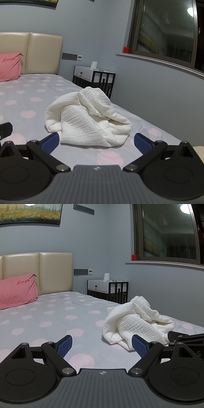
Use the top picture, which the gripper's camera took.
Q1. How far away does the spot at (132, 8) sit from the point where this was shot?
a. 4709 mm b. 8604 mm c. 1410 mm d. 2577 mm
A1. c. 1410 mm

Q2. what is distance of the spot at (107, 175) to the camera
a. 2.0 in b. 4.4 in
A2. a. 2.0 in

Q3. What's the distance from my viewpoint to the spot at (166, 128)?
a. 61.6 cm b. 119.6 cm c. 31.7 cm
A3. b. 119.6 cm

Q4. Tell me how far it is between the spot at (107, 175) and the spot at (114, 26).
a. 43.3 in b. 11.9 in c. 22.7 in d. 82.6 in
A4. d. 82.6 in

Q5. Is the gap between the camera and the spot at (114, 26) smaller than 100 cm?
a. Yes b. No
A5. b. No

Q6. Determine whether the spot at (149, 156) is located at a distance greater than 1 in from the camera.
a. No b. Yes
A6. b. Yes

